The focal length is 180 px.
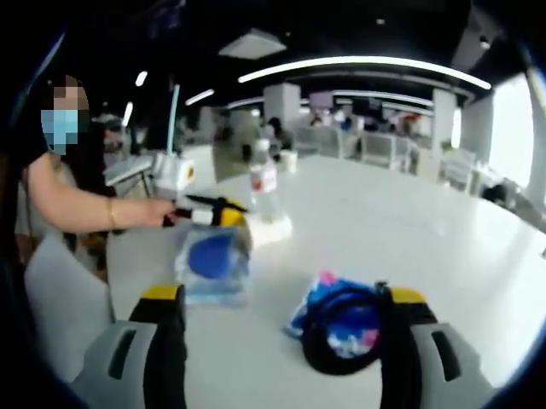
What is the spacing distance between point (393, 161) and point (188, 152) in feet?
7.975

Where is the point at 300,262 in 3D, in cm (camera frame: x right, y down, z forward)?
(3.3, 8.9, 29.5)

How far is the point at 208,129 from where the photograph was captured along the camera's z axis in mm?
4946

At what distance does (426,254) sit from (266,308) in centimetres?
32.7

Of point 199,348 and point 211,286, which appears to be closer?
point 199,348

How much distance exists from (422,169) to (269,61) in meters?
3.802

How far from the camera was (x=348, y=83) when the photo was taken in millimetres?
4153

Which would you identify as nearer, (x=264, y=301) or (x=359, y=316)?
(x=359, y=316)

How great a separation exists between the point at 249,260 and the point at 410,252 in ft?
1.022

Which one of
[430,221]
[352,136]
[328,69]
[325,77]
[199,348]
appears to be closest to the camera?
[199,348]

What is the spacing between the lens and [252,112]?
200.14 inches

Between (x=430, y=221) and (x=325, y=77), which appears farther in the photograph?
(x=325, y=77)

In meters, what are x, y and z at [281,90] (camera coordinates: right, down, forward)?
(0.023, -3.581, 4.665)

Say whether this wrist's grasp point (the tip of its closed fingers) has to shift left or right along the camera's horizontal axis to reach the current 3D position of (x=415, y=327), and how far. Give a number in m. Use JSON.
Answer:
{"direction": "right", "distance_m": 0.051}

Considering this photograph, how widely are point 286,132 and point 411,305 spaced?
127.63 inches

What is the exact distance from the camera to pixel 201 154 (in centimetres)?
181.7

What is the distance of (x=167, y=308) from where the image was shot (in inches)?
2.64

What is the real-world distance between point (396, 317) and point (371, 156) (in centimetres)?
239.0

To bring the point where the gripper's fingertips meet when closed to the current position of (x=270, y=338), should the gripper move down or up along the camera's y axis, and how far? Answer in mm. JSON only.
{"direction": "down", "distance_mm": 99}

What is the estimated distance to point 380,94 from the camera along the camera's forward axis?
4.035m

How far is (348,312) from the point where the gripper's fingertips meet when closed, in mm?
108

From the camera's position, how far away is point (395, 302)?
76mm

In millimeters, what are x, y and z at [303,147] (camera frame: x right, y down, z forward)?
(348, -963, 2740)

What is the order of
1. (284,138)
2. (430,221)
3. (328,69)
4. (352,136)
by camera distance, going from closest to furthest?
(430,221), (352,136), (284,138), (328,69)

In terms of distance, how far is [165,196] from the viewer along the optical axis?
0.879ft

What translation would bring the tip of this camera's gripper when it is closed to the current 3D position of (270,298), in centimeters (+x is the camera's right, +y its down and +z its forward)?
(-2.7, 6.9, 10.2)

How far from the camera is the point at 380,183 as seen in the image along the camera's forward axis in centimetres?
63.2
